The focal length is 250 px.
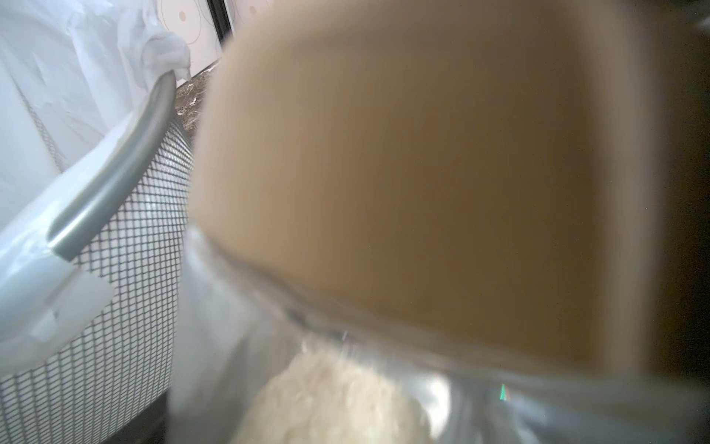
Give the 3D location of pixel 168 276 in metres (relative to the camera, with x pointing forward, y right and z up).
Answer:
(0.126, -0.093, -0.026)

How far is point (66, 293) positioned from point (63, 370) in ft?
0.108

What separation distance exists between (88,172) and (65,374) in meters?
0.070

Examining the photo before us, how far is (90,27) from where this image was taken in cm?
13.6

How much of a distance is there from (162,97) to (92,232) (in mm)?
60

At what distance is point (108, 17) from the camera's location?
0.131 m

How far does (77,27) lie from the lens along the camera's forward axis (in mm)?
135

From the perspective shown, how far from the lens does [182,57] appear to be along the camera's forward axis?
127 millimetres

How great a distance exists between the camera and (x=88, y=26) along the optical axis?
0.135 metres

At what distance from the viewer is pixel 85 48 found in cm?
14.0

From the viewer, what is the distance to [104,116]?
0.529 ft

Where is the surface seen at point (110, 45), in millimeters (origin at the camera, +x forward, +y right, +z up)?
(140, -138, 94)

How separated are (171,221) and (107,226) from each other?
3.9 cm

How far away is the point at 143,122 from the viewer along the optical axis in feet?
0.309

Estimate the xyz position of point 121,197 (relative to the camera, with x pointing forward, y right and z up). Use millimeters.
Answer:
(82, -77, 8)

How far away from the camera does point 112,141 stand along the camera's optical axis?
0.280 ft
